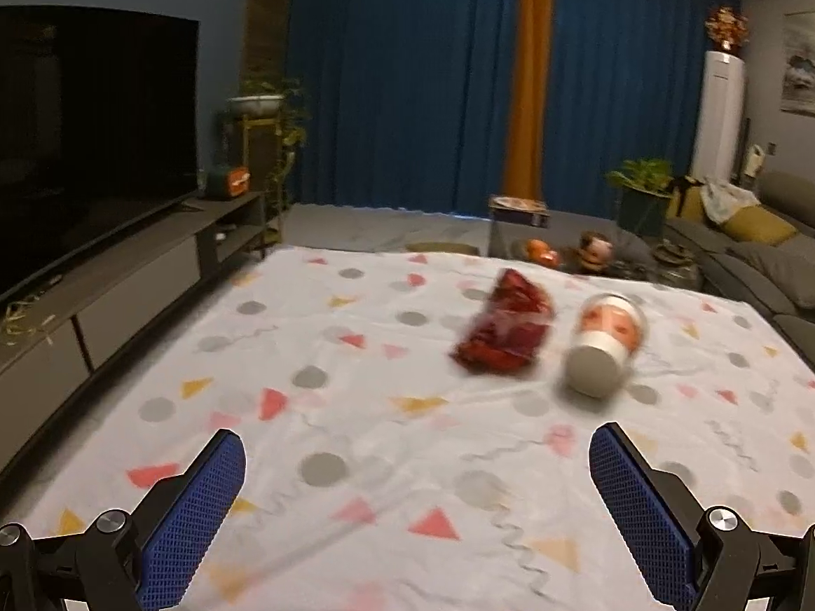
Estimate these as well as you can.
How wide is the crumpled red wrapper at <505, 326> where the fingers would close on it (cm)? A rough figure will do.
roughly 6cm
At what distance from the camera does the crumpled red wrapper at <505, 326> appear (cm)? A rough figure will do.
roughly 36cm
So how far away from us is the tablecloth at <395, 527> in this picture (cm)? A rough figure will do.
roughly 23cm
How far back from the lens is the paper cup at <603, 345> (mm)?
roughly 326mm
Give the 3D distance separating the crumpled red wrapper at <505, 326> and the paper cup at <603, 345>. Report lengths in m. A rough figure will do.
roughly 0.09m
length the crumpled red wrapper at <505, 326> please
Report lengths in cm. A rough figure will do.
roughly 9cm
